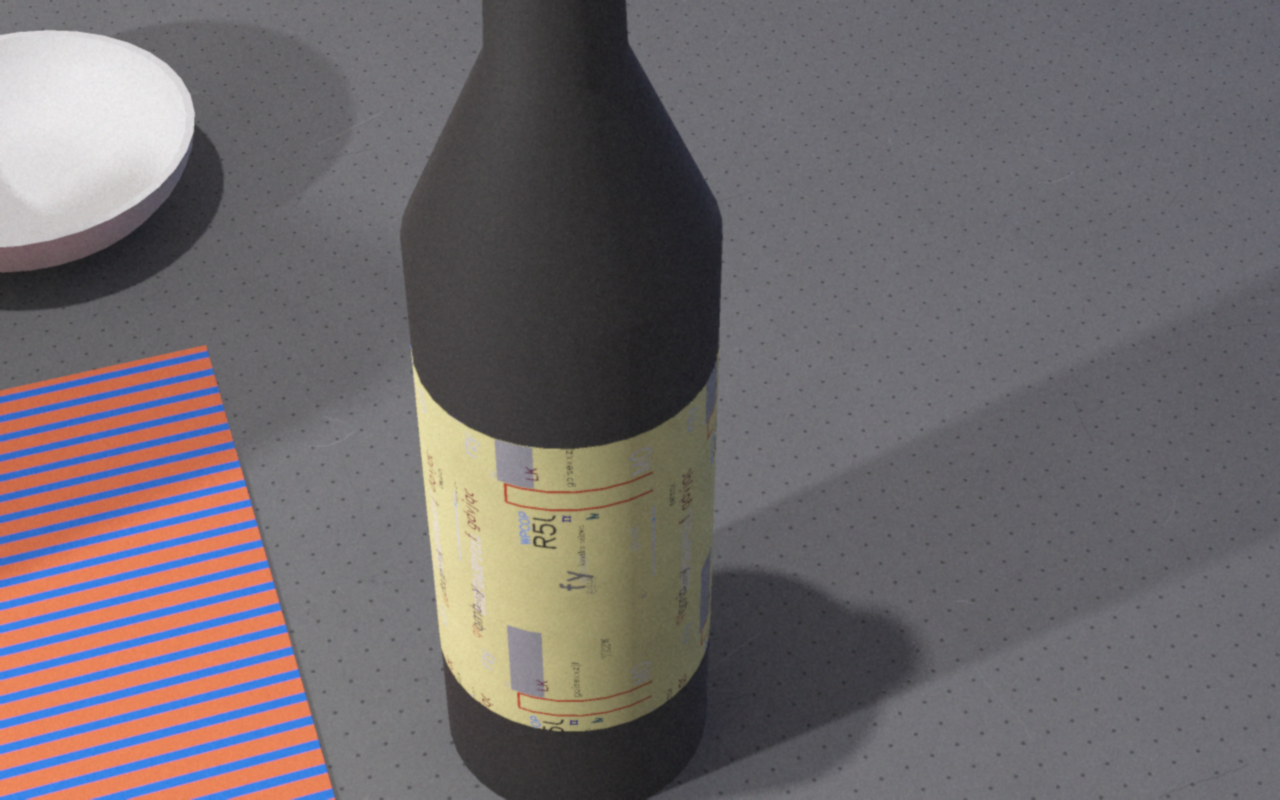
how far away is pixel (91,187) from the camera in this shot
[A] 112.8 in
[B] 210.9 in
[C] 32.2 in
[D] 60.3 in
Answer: C
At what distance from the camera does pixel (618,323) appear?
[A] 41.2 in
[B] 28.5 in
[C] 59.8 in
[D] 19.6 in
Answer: D
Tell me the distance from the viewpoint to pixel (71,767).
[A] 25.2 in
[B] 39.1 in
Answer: A
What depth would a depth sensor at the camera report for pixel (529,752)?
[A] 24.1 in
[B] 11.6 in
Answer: A
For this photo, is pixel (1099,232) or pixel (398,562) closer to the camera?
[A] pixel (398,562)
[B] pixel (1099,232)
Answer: A
